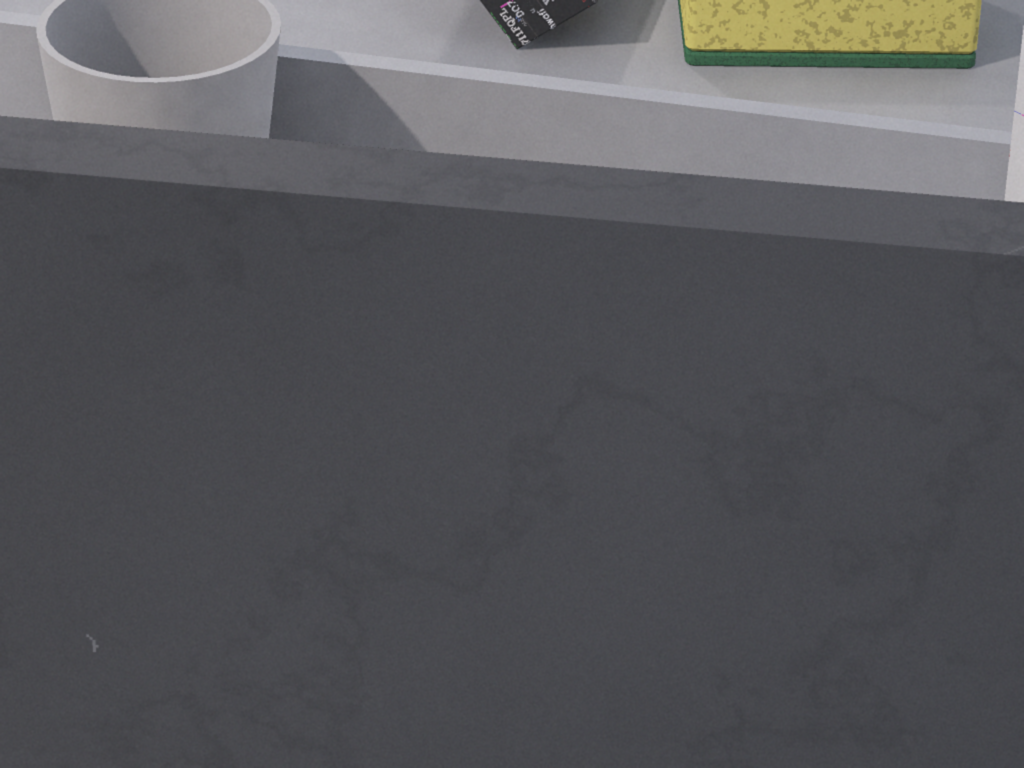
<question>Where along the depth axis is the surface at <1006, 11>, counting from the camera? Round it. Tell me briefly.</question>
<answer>Roughly 1.4 meters.</answer>
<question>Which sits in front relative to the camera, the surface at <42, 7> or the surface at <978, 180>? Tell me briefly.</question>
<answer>That's the surface at <978, 180>.</answer>
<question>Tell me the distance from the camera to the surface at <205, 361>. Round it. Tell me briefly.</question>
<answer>The camera is 0.7 meters from the surface at <205, 361>.</answer>
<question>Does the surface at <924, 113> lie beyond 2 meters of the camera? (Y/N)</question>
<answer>N</answer>
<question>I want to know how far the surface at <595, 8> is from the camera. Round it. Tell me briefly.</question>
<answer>1.4 meters, roughly.</answer>
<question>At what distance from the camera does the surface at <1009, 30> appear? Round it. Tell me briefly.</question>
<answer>Looks like 1.4 meters.</answer>
